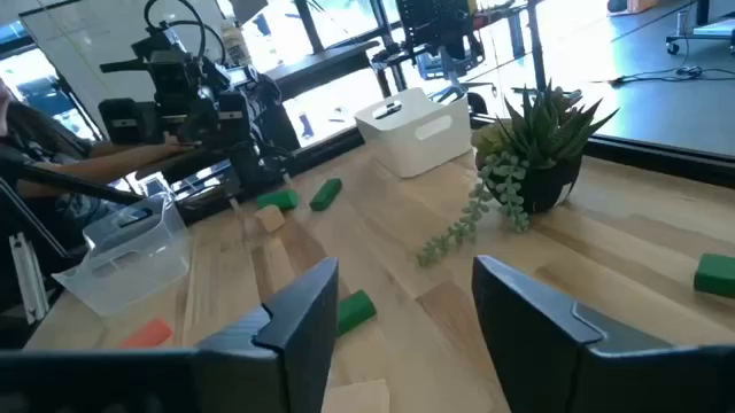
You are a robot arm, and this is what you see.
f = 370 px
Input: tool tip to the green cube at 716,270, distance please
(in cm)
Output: Estimated at 26.0 cm.
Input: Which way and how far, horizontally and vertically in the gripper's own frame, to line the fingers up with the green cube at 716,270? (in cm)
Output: Move 21.9 cm to the right and 7.2 cm down.
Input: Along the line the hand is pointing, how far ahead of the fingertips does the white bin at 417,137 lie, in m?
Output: The white bin at 417,137 is 0.431 m ahead.
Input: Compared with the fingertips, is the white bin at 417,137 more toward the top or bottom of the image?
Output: The white bin at 417,137 is nearer the top of the image than the fingertips.
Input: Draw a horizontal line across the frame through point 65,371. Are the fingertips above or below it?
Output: In the frame, the fingertips are above point 65,371.
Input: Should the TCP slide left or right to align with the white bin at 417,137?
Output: The white bin at 417,137? right.
